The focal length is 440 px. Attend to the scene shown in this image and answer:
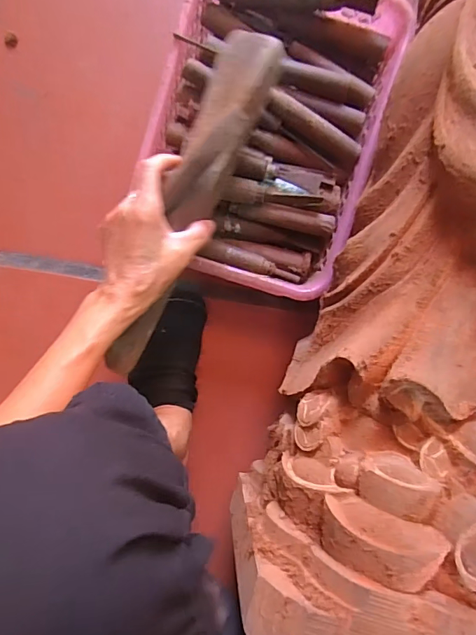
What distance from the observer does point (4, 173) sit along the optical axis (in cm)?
55.7

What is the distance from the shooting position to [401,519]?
0.284 metres

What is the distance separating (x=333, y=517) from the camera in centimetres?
29.6

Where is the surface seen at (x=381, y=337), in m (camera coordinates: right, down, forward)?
(0.103, 0.015, 0.330)

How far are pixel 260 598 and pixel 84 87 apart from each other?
23.77 inches

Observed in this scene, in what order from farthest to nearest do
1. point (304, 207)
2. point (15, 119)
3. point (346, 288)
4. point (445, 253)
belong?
point (15, 119) → point (304, 207) → point (346, 288) → point (445, 253)

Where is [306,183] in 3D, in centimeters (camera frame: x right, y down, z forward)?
(7.0, -13.9, 48.8)

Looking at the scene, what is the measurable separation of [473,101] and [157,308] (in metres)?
0.297

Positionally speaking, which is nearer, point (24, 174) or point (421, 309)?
point (421, 309)

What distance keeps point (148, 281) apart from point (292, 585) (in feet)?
0.854

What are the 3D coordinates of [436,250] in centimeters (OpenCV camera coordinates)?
(14.3, -4.7, 33.9)

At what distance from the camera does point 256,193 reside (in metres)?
0.480

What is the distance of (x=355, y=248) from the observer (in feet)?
1.278

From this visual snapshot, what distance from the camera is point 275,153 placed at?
0.503m

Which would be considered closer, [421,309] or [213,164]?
[421,309]

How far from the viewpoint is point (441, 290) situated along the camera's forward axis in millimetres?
329

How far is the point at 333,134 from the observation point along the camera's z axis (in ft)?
1.613

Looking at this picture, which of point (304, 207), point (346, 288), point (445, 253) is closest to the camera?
point (445, 253)

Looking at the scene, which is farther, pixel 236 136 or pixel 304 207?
pixel 304 207

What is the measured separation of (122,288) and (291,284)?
0.187 m

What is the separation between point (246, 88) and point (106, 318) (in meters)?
0.244

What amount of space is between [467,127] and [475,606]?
31.6 cm

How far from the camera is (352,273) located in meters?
0.387
